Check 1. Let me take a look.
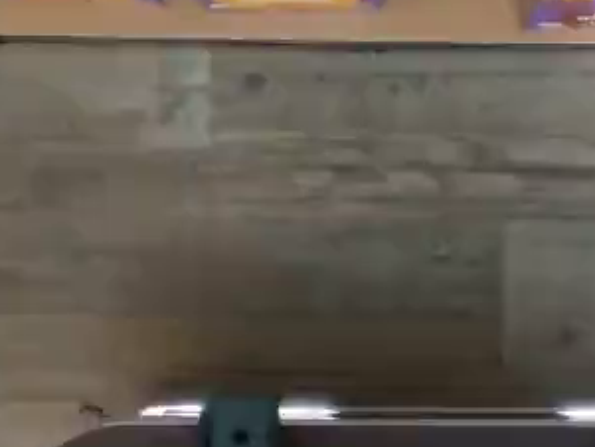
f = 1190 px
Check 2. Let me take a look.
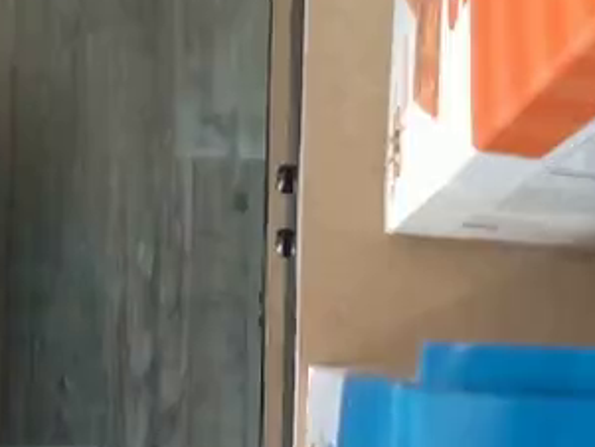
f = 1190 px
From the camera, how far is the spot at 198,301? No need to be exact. 104 centimeters
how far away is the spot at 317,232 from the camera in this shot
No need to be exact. 32 centimeters
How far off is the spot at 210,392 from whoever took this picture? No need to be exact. 103 centimeters
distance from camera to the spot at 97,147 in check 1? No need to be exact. 101 centimeters
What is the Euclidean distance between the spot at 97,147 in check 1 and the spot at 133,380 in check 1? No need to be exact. 20 centimeters
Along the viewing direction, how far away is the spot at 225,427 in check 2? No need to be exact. 102 centimeters
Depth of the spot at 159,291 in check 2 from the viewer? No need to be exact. 104 centimeters
